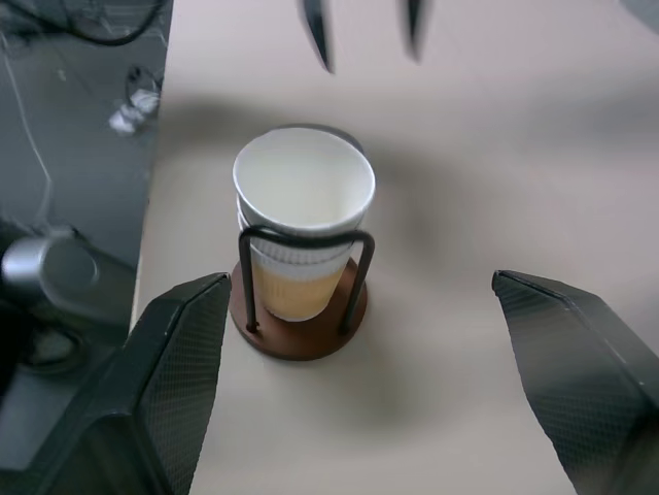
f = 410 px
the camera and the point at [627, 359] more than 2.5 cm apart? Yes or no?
yes
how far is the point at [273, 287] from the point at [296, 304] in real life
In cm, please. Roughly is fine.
approx 2 cm
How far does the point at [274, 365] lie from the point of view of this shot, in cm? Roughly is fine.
The depth is 27 cm.
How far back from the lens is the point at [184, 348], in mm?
I'd estimate 71 mm.
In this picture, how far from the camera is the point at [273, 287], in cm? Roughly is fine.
Approximately 23 cm.
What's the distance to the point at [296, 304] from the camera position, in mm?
Close to 248 mm.
